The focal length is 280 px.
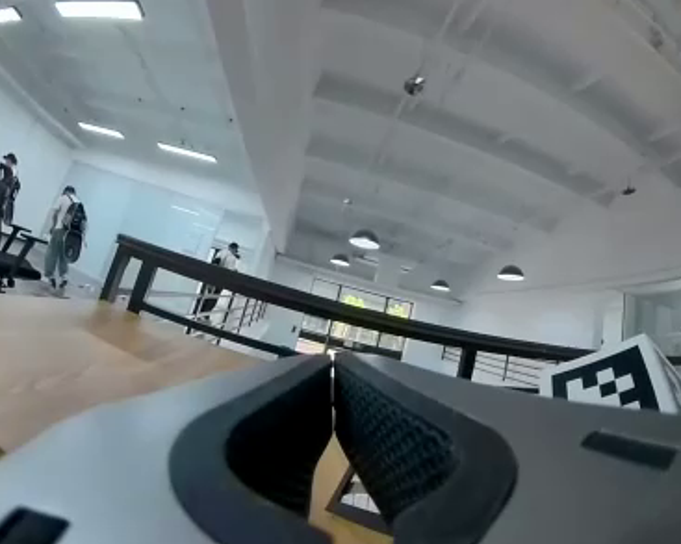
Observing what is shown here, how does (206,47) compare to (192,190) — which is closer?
(206,47)

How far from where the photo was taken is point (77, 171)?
4690mm

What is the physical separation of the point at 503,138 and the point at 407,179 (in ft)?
6.304

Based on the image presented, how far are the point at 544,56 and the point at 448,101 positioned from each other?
4.315 feet

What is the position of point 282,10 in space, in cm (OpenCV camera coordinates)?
(-37.5, -168.1, 131.2)

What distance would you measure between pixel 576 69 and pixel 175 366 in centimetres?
396.7

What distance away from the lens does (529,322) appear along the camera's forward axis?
578.4 cm

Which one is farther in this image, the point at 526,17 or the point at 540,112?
the point at 540,112

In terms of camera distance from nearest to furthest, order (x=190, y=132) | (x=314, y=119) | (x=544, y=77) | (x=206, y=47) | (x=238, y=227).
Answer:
(x=544, y=77), (x=206, y=47), (x=314, y=119), (x=190, y=132), (x=238, y=227)

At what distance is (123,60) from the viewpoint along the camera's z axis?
290.3 cm

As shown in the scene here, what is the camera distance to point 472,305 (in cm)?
687.1

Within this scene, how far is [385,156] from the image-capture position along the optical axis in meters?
4.710

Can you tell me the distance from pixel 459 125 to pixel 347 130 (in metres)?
1.778

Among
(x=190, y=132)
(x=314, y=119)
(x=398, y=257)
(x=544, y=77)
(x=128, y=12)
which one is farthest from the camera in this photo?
(x=398, y=257)

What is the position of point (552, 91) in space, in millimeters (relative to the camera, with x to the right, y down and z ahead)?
(2471, -1946, 2343)

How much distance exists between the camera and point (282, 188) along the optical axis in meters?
4.389

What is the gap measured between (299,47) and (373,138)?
2408 mm

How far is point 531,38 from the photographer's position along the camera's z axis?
6.017 feet

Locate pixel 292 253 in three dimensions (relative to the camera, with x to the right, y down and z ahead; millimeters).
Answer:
(-1212, -452, 6971)

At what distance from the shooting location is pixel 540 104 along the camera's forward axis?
264.7cm

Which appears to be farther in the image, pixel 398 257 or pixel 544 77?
pixel 398 257

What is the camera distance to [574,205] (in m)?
4.593

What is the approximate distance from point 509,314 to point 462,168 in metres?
3.852
